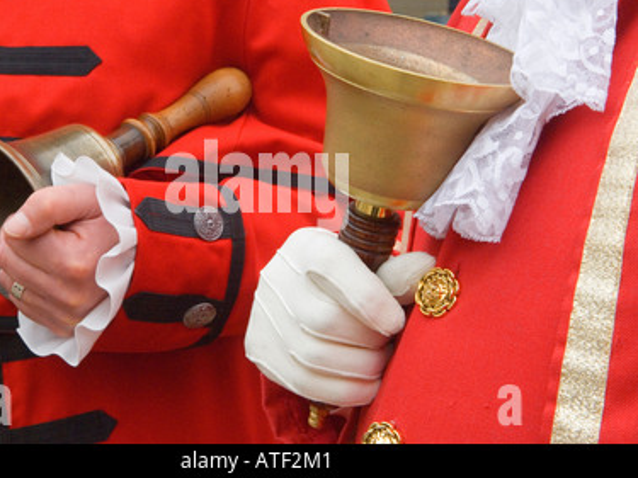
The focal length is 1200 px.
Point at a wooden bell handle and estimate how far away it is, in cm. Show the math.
Location: (371, 252)
Edge pixels: (315, 427), (378, 208)
Apparent size = sqrt((378 - 315)^2 + (427 - 208)^2) = 228 px
True size ≈ 15.8 cm
Depth = focal length * true size / apparent size = 1200 * 15.8 / 228 = 83.2 cm
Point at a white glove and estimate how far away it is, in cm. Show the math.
Location: (329, 317)
Edge pixels: (281, 385), (404, 254)
Apparent size = sqrt((404 - 281)^2 + (385 - 254)^2) = 180 px
True size ≈ 12.3 cm
Depth = focal length * true size / apparent size = 1200 * 12.3 / 180 = 82.0 cm
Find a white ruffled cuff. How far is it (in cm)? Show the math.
Location: (106, 267)
Edge pixels: (72, 364), (108, 172)
Apparent size = sqrt((108 - 72)^2 + (364 - 172)^2) = 195 px
True size ≈ 15.6 cm
Depth = focal length * true size / apparent size = 1200 * 15.6 / 195 = 96.0 cm
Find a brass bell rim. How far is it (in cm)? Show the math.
Location: (388, 73)
Edge pixels: (305, 39), (518, 96)
Apparent size = sqrt((518 - 305)^2 + (96 - 39)^2) = 220 px
True size ≈ 13.3 cm
Depth = focal length * true size / apparent size = 1200 * 13.3 / 220 = 72.5 cm
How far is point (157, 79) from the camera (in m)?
1.073
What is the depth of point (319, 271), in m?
0.811
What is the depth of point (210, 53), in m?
1.097
